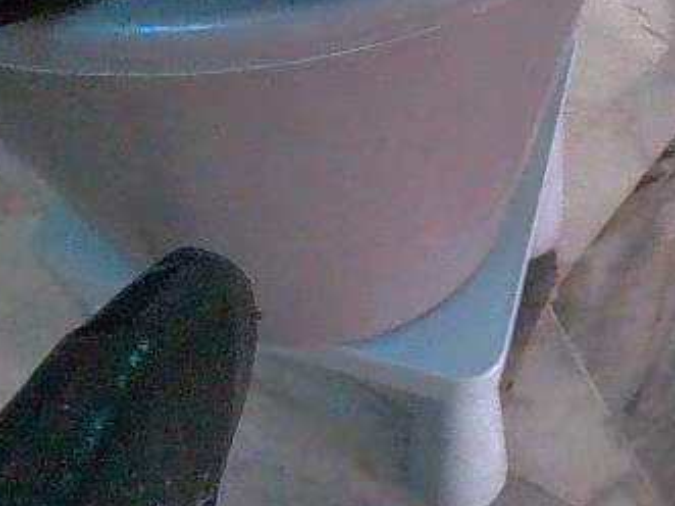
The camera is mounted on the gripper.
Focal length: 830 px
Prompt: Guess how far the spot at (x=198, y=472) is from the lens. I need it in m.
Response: Roughly 0.086 metres

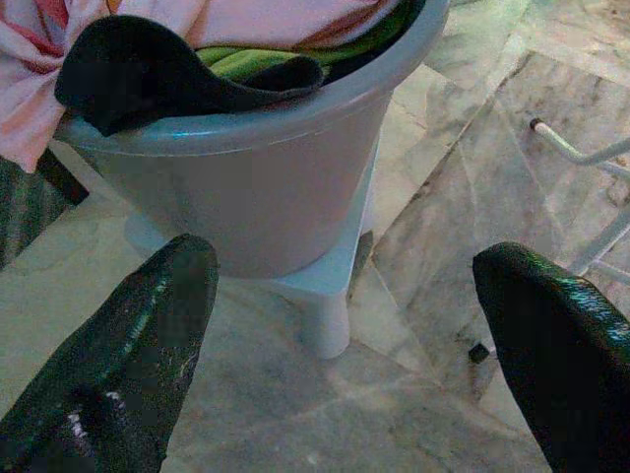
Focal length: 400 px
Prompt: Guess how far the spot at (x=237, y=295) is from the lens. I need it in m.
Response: Roughly 0.720 metres

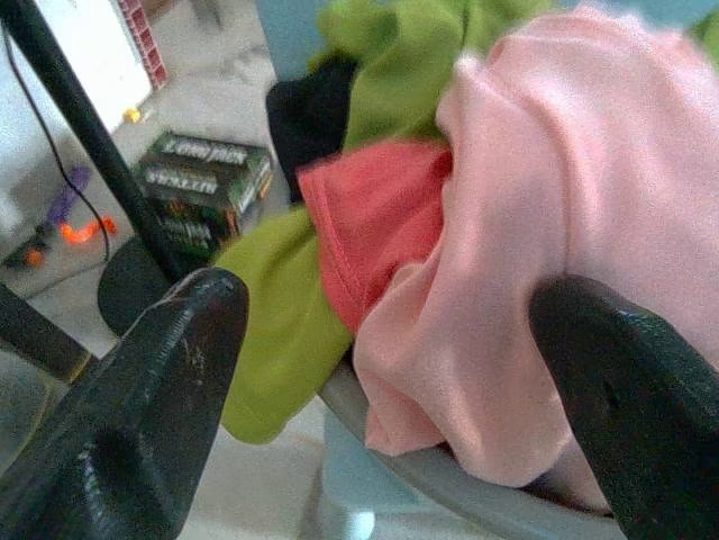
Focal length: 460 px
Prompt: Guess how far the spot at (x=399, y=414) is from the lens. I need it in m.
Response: Roughly 0.135 metres

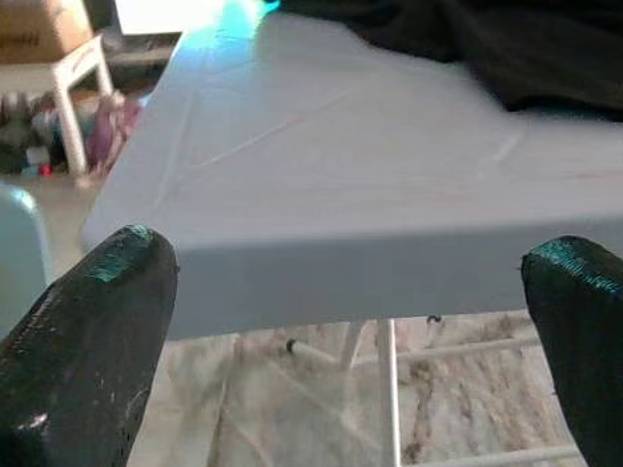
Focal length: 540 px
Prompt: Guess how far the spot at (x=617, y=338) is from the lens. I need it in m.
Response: Roughly 0.073 metres

